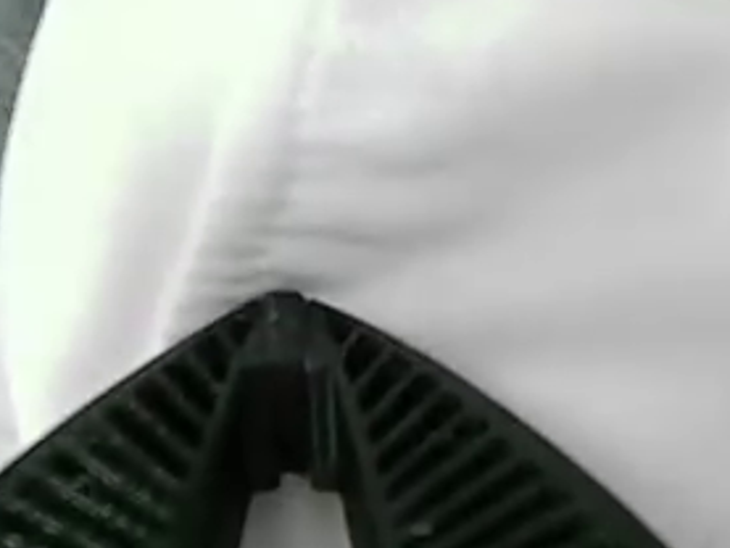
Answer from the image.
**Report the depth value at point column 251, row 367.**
Approximately 4.4 inches

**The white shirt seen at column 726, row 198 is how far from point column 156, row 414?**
Approximately 2.3 inches

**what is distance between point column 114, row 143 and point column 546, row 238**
Approximately 1.7 inches

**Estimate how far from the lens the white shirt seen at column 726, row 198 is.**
Approximately 4.7 inches

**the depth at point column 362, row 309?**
Approximately 4.7 inches

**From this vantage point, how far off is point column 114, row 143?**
Approximately 4.5 inches

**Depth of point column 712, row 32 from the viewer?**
Approximately 4.5 inches

